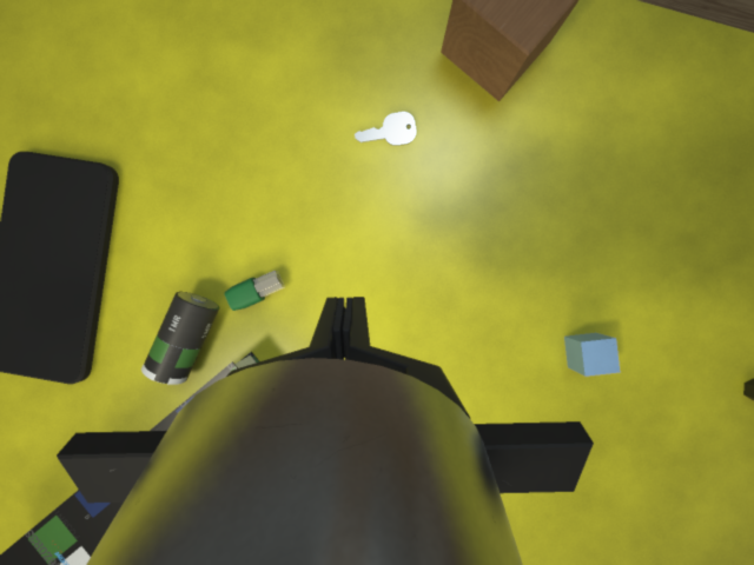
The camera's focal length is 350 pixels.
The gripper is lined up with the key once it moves 21mm right and 47mm up.
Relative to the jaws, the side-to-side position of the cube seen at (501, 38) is 74mm right.
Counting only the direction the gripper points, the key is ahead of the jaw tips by 137mm.
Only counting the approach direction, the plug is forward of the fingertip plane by 88mm.
